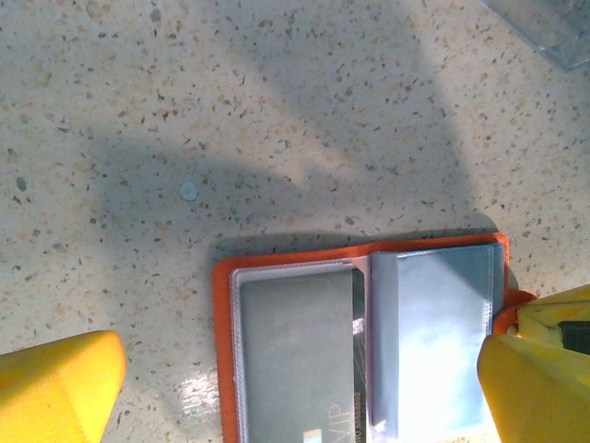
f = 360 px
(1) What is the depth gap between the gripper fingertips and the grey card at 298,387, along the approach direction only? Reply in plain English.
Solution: 0.04 meters.
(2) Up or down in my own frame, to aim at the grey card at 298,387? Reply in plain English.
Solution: Down, in the image.
